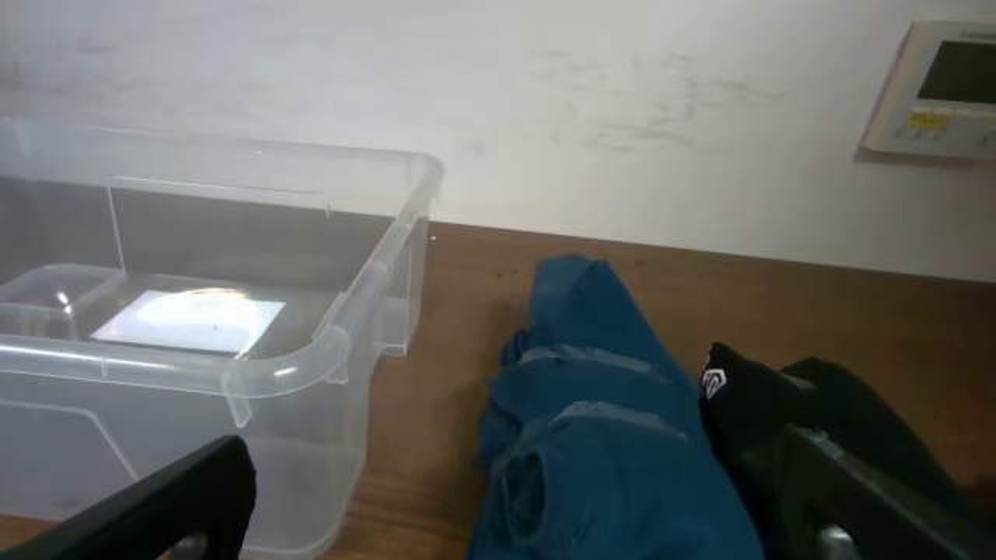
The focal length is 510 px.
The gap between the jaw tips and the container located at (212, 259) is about 44.7 cm.
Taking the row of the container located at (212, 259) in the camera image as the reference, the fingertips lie below it.
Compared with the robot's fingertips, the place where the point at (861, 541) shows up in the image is lower.
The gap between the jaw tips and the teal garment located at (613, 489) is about 12.5 cm.
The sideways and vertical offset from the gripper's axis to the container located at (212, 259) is 25.9 cm to the left and 10.3 cm down.
